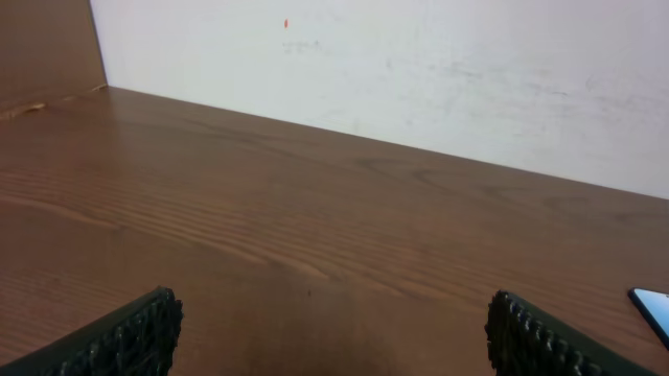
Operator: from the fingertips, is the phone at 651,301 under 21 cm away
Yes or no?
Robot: no
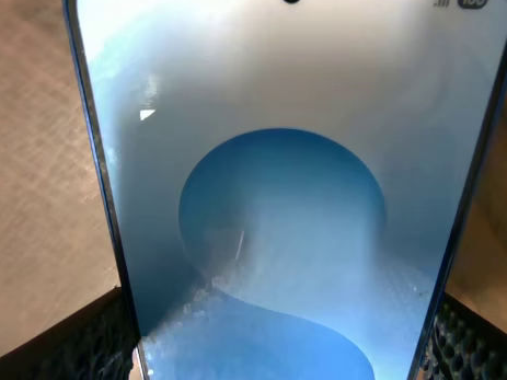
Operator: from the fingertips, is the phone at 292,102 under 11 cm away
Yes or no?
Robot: yes
